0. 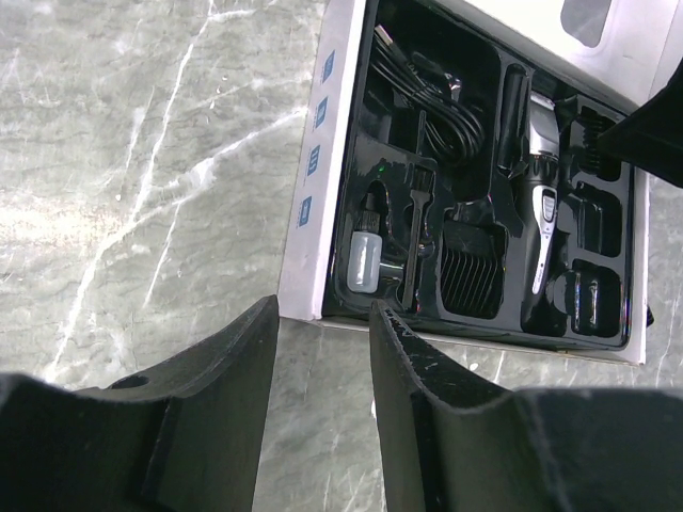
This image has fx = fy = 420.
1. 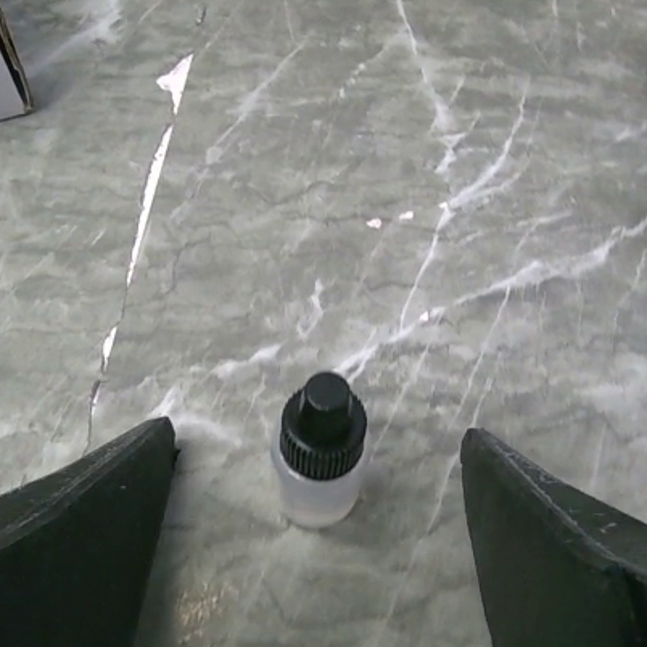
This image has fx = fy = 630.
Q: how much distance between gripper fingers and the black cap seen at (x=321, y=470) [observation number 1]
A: ~34 millimetres
